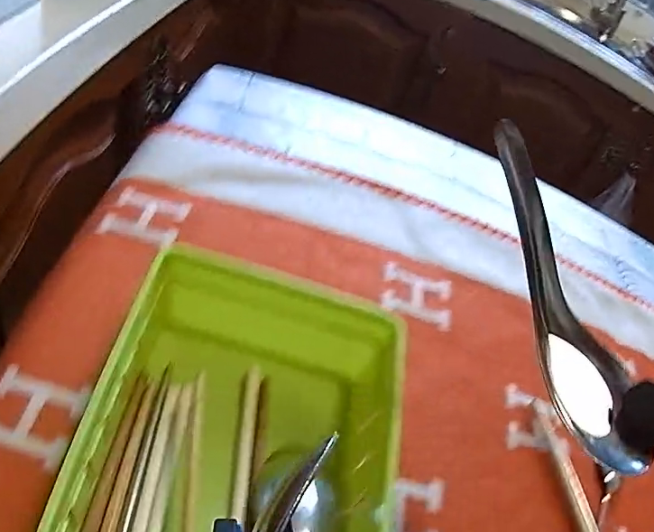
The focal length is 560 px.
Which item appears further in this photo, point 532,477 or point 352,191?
point 352,191

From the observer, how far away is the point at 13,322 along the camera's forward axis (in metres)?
0.347

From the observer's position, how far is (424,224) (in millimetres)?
412

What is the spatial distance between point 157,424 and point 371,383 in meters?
0.100

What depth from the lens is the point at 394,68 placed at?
0.903 metres

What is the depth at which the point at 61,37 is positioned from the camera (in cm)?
28.0

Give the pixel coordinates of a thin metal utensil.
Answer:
(304, 478)

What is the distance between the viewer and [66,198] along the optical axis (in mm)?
404

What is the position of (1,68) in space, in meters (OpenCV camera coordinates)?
(-0.159, -0.113, 0.241)

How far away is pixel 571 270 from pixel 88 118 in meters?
0.409

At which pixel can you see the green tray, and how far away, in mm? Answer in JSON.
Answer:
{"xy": [392, 363], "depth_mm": 244}

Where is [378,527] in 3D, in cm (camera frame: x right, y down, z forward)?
(2.1, 9.2, 18.3)

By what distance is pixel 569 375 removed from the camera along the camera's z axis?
18.1 centimetres

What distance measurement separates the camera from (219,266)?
250 mm

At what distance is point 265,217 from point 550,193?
34.4cm

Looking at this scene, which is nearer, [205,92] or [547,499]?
[547,499]

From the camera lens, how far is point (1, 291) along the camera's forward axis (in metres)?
0.325

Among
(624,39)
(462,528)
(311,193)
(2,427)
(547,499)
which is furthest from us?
(624,39)

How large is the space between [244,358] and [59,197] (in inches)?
9.00
